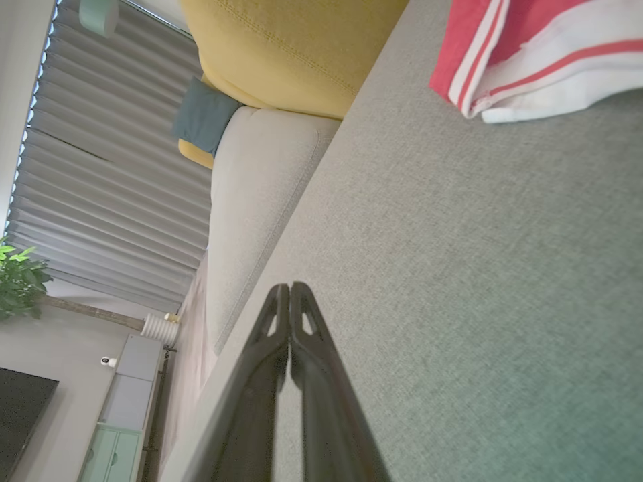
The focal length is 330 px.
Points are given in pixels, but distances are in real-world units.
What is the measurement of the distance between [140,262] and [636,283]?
167.08 inches

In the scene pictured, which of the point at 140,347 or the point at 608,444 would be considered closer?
the point at 608,444

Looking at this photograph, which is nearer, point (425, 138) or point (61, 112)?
point (425, 138)

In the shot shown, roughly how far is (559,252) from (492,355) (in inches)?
1.82

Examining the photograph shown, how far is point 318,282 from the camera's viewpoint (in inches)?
10.34

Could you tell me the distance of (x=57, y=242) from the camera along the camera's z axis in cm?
336.4

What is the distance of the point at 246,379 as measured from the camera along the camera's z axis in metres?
0.066

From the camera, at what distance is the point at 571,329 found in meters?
0.118

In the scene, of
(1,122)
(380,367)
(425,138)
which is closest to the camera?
(380,367)

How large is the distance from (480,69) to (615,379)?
141 millimetres

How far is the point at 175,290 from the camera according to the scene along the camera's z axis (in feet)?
12.945

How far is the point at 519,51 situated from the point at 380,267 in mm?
124

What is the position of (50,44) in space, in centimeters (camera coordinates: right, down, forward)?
(-242.5, -178.1, 278.3)

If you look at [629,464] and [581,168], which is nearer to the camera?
[629,464]

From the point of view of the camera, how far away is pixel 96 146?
316.8cm

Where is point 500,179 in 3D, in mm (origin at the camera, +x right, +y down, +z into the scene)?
(82, -28, 164)

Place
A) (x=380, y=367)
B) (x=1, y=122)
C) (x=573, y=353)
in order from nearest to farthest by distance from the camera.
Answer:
(x=573, y=353)
(x=380, y=367)
(x=1, y=122)

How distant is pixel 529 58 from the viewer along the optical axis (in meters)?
0.159

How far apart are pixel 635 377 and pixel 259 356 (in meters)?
0.112

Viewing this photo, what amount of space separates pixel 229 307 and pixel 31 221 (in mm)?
3897

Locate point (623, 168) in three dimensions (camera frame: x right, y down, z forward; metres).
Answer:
(0.105, -0.025, 0.124)

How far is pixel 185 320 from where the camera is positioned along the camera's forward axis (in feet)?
10.627

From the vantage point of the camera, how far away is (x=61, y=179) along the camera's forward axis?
10.402 feet
